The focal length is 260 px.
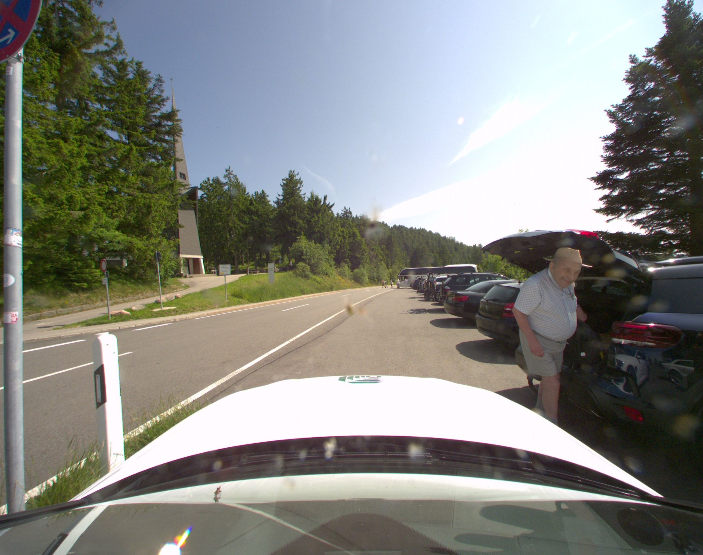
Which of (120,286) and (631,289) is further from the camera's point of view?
(120,286)

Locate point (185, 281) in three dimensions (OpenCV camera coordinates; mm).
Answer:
(-20477, 682, 31498)

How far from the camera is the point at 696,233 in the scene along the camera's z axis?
343 inches

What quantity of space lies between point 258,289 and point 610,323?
24.1 metres

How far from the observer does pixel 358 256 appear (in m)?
71.4

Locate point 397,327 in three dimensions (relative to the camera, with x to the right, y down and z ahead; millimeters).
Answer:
(1231, 1524, 7887)

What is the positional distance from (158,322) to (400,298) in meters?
14.0

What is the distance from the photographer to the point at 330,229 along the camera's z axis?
5345cm

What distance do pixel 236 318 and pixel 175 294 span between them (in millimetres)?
12620

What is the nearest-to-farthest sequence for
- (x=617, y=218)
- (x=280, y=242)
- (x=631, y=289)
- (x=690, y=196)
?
(x=631, y=289), (x=690, y=196), (x=617, y=218), (x=280, y=242)

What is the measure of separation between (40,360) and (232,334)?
12.7ft

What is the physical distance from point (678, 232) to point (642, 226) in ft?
6.91

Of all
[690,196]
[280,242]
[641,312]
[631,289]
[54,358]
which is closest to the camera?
[641,312]

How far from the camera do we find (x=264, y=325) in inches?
366

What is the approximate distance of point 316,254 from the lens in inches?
1727

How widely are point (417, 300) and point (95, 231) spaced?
19.5 metres

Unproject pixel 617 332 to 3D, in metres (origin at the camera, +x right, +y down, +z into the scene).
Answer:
(2.16, 0.46, 2.17)

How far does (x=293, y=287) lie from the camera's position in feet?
103

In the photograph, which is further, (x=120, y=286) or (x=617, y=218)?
(x=120, y=286)

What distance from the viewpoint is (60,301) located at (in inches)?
576

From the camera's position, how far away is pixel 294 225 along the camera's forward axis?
5671 centimetres

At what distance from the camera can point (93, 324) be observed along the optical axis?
37.5ft

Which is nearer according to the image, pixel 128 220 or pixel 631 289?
pixel 631 289
